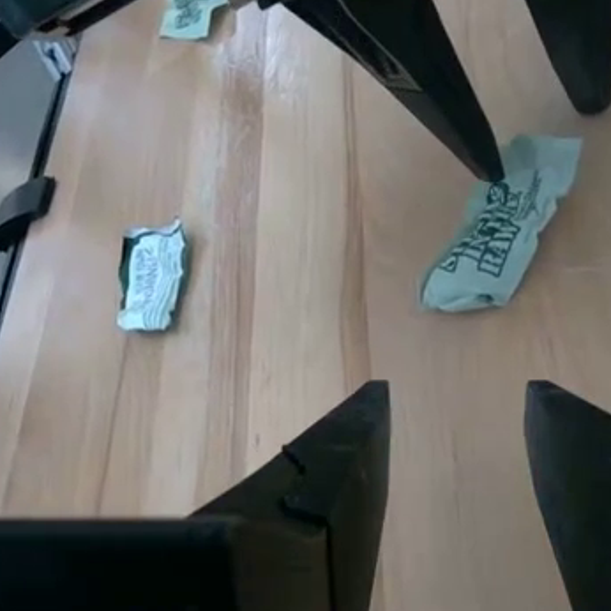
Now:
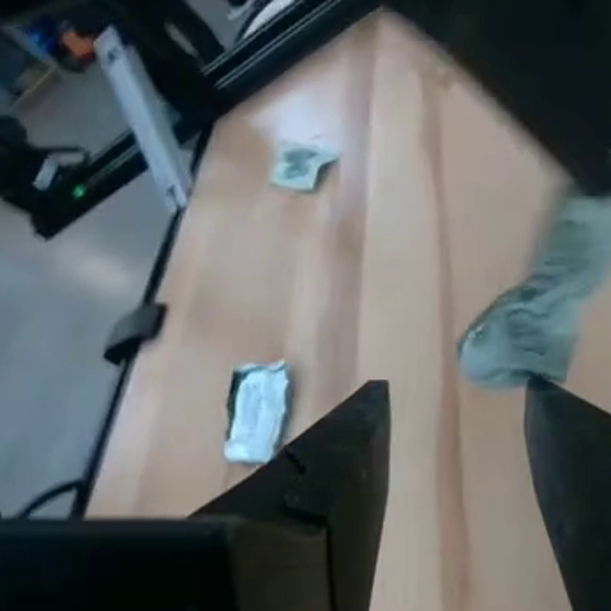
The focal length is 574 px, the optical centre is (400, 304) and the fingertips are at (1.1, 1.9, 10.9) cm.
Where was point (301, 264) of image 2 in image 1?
[196, 121]
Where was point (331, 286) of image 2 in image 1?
[229, 144]
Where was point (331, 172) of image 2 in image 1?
[225, 15]
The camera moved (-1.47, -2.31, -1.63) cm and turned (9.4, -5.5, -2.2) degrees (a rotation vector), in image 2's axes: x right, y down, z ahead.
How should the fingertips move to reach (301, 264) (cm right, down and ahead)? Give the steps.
In image 1: (196, 121)
Lens distortion: small
Corrected for the turn = (196, 121) rotated by (-9.4, 5.5, 2.2) degrees = (268, 218)
Shift in y = 218 - 264 = -46 px
Pixels from centre = 218 - 304 = -86 px
Depth = (focal length · move down - pixels from centre · move ahead) / shift = (574 · (-2.31) - (-86) · (-1.63)) / (-46) = (-1325.94 - 140.18) / (-46) = -1466.12 / (-46) = 31.9 cm
Right of the camera = (x - centre x) · depth / focal length = (301 - 400) · 31.9 / 574 = -5.5 cm
Down from the camera = (y - centre y) · depth / focal length = (264 - 304) · 31.9 / 574 = -2.2 cm
Offset = (right, down, depth) - fingertips = (-5.5, -2.2, 31.9) - (1.1, 1.9, 10.9) = (-6.6, -4.1, 21.0) cm
Between the fingers? no
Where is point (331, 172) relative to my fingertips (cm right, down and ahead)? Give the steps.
In image 1: (225, 15)
Lens distortion: small
Corrected for the turn = (225, 15) rotated by (-9.4, 5.5, 2.2) degrees = (301, 125)
Shift in y = 125 - 172 = -47 px
Pixels from centre = 125 - 304 = -179 px
Depth = (focal length · move down - pixels from centre · move ahead) / shift = (574 · (-2.31) - (-179) · (-1.63)) / (-47) = (-1325.94 - 291.77) / (-47) = -1617.71 / (-47) = 34.4 cm
Right of the camera = (x - centre x) · depth / focal length = (331 - 400) · 34.4 / 574 = -4.1 cm
Down from the camera = (y - centre y) · depth / focal length = (172 - 304) · 34.4 / 574 = -7.9 cm
Offset = (right, down, depth) - fingertips = (-4.1, -7.9, 34.4) - (1.1, 1.9, 10.9) = (-5.2, -9.8, 23.5) cm
Between the fingers? no
